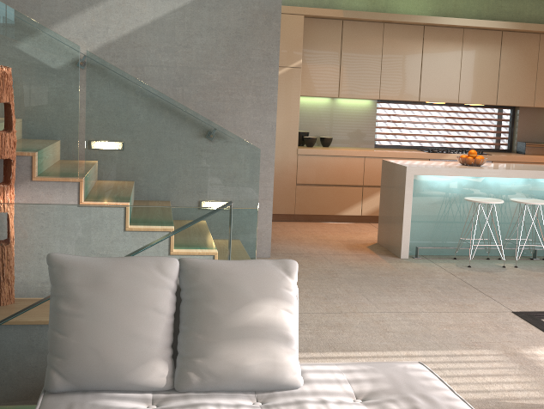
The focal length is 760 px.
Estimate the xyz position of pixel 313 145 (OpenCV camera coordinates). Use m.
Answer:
(0.52, -0.74, 9.46)

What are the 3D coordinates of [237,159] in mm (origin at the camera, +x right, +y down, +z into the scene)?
(-257, -336, 5640)

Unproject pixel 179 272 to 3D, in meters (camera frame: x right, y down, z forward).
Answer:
(-0.36, 0.26, 2.95)

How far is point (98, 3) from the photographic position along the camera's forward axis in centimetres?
660

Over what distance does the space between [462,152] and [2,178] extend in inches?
244

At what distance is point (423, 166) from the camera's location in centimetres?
736

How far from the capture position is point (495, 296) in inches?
237

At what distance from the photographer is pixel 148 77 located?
6.75 meters

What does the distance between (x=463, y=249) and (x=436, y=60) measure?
2.92 m

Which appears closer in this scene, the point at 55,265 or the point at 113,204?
the point at 55,265

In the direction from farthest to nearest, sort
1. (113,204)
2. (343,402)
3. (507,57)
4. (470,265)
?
(507,57)
(470,265)
(113,204)
(343,402)

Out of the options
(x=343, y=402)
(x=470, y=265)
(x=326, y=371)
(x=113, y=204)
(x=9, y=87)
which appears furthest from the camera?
(x=470, y=265)

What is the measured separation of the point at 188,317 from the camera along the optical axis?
288cm

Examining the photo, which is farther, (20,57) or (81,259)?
(20,57)

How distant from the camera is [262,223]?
280 inches

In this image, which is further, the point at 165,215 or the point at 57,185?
the point at 57,185

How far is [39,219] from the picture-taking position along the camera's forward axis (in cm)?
341

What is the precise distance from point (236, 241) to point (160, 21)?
146 inches

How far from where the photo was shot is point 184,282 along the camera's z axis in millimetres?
2919

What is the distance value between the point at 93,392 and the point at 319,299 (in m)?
3.09

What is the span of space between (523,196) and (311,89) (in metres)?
2.96

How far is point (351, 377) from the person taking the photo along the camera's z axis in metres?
3.07

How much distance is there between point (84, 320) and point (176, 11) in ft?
14.7
